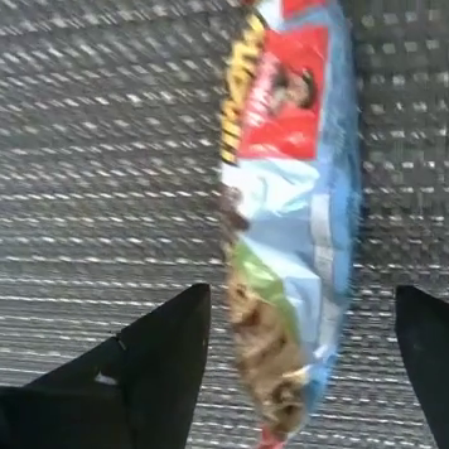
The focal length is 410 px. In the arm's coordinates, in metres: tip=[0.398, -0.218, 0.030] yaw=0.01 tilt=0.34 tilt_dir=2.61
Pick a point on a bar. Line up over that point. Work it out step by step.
Bar: at (281, 215)
Spot straight below the gripper: (303, 302)
Gap right in the image ≈ -0.004 m
Gap up in the image ≈ 0.024 m
Image right, in the arm's axes = (cos(yaw), sin(yaw)) = (cos(0.01), sin(0.01)) = (1.000, 0.010)
Image up, in the arm's axes = (-sin(yaw), cos(yaw)) = (-0.010, 1.000)
Move = gap right × image right + gap up × image up = -0.004 × (1.000, 0.010) + 0.024 × (-0.010, 1.000) = (-0.004, 0.024) m
Goal = tip + move = (0.398, -0.218) + (-0.004, 0.024) = (0.394, -0.194) m
Length of the move = √((-0.004)² + 0.024²) = 0.024 m
Lined up already (within 0.02 m)? 0.024 ≥ 0.02, so no
